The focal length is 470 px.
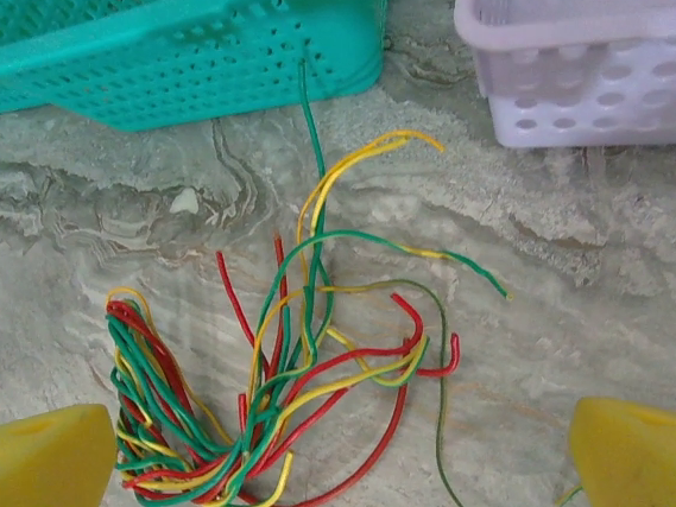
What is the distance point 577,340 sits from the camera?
18.2 centimetres

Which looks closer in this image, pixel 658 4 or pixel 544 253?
pixel 544 253

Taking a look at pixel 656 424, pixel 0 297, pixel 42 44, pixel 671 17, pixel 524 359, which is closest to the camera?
pixel 656 424

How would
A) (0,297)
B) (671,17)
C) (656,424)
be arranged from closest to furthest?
(656,424) < (671,17) < (0,297)

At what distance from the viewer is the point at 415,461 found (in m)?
0.19

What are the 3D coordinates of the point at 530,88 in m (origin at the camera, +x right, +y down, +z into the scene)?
(0.072, -0.062, 0.173)

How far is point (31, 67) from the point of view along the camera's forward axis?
0.21m

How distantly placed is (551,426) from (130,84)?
0.27 meters

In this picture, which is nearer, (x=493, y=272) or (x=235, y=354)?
(x=493, y=272)

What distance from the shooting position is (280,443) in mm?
193

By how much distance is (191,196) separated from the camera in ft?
0.94

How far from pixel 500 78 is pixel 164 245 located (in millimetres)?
205

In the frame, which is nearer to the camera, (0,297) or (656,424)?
(656,424)

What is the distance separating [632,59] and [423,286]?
11.5 cm

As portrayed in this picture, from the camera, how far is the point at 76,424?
8.4 centimetres

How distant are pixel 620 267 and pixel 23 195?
39.1cm

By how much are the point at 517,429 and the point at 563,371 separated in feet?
0.10

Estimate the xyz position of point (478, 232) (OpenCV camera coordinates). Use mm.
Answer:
(64, -10, 212)

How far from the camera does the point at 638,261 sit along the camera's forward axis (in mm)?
184

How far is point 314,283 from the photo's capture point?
22.2 cm

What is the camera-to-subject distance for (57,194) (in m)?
0.33

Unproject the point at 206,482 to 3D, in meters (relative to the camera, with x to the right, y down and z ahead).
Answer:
(-0.054, 0.094, 0.189)

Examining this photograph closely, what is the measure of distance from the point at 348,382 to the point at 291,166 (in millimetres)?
130
